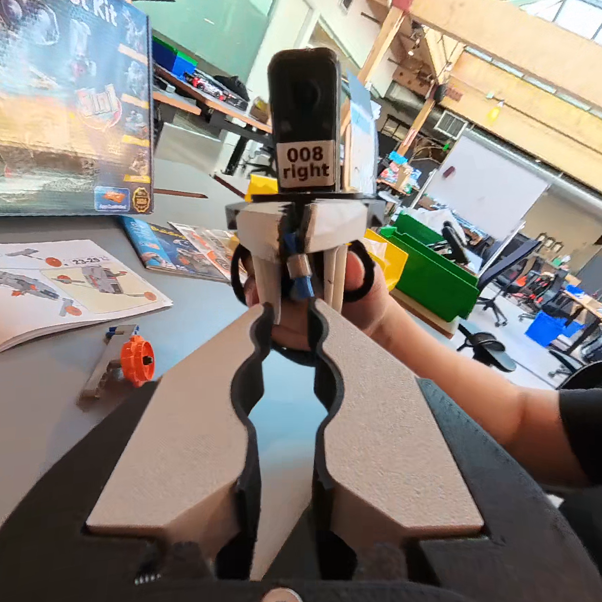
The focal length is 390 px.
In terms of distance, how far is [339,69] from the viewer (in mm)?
252

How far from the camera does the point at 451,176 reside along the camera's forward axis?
392.0 cm

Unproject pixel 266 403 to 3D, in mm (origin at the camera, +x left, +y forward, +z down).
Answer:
(33, 353, 96)

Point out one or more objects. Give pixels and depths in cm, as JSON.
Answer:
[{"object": "grey beam", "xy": [109, 364], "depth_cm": 28.5}, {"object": "green bin", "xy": [433, 281], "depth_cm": 97.5}]

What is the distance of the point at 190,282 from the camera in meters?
0.48

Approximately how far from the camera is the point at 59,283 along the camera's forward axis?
0.35m

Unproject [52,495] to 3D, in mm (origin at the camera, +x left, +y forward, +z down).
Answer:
(44, 65, 34)

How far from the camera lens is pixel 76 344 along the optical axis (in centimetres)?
30.0

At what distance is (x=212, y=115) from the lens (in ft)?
8.70

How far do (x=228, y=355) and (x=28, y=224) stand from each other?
419 mm

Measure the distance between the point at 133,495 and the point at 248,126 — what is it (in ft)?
11.43

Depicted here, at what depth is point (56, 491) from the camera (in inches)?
2.58

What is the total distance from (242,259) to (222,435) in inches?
6.54

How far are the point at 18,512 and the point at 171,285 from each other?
40.9cm

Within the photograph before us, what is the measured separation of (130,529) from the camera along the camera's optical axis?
60 millimetres
